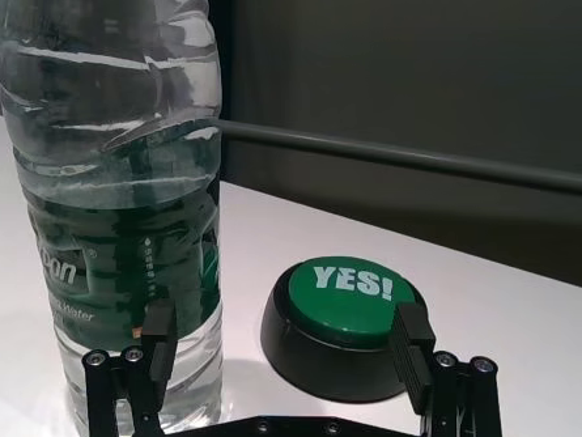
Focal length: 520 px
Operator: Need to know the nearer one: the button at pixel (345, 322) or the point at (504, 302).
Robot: the button at pixel (345, 322)
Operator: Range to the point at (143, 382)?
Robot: 5.4 inches
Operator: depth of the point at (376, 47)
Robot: 29.8 inches
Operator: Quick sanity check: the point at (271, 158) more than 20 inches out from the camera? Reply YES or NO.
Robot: YES
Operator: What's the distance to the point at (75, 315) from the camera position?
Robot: 6.5 inches
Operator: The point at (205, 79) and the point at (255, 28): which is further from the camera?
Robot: the point at (255, 28)
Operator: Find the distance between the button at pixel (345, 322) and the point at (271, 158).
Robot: 27.1 inches
